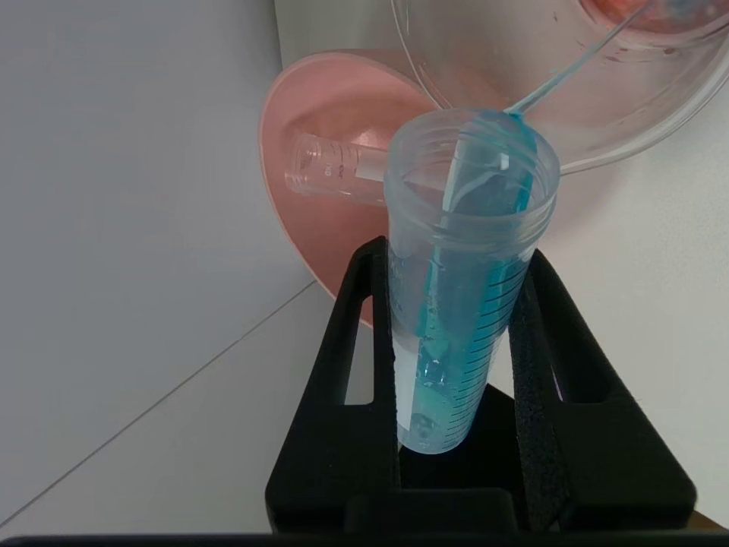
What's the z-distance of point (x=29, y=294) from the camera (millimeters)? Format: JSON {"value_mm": 270}
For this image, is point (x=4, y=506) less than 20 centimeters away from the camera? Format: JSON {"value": false}
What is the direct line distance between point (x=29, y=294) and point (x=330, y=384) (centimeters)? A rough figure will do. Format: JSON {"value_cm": 25}
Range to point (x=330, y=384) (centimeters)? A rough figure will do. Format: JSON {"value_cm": 9}
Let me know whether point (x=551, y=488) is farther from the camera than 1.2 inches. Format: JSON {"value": true}
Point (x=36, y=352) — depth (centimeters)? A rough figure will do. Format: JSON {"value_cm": 29}
